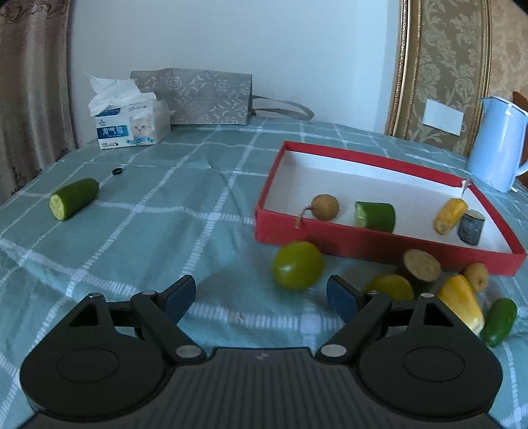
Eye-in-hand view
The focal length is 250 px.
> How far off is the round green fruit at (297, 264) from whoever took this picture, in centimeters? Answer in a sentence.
The distance between the lens and the round green fruit at (297, 264) is 15.4 cm.
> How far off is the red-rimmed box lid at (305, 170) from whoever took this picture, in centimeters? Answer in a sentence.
The distance between the lens and the red-rimmed box lid at (305, 170) is 33.7 cm.
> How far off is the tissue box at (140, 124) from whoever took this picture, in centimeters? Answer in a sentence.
The distance between the lens and the tissue box at (140, 124) is 38.3 cm.
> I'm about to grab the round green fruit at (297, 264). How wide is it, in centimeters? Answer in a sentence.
The round green fruit at (297, 264) is roughly 3.5 cm across.
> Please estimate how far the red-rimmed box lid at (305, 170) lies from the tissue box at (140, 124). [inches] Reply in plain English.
Straight-line distance, the red-rimmed box lid at (305, 170) to the tissue box at (140, 124): 11.9 in.
